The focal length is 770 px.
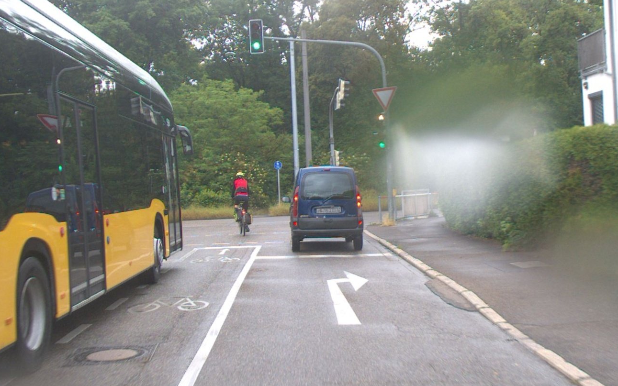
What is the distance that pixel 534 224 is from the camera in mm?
14025

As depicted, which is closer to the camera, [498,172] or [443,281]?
[443,281]

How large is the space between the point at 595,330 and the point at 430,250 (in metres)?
8.22

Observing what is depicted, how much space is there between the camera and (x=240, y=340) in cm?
761

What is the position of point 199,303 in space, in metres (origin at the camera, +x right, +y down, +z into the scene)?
(-1.37, 1.33, 9.89)

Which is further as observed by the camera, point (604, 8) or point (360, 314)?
point (604, 8)

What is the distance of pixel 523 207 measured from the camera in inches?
559

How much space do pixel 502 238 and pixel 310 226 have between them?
4125 millimetres

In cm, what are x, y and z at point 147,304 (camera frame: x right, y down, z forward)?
(-203, 135, 999)

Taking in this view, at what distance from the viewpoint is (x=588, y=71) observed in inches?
895

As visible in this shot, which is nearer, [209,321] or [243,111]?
[209,321]

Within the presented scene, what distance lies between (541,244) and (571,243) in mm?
1502

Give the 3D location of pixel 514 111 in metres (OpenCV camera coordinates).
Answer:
(12.85, -4.86, 47.57)

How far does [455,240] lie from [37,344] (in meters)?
12.4

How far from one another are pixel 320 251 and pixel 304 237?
19.9 inches

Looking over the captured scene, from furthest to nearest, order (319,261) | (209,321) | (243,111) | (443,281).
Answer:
(243,111), (319,261), (443,281), (209,321)

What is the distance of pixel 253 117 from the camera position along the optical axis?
47.6 metres

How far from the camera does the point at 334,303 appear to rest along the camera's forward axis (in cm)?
976

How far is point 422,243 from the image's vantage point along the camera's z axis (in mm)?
17601

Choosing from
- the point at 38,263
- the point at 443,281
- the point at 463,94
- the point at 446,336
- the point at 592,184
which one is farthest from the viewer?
the point at 463,94

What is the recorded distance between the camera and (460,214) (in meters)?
19.5

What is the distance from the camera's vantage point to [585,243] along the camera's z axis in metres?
12.2

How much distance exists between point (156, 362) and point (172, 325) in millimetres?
1688
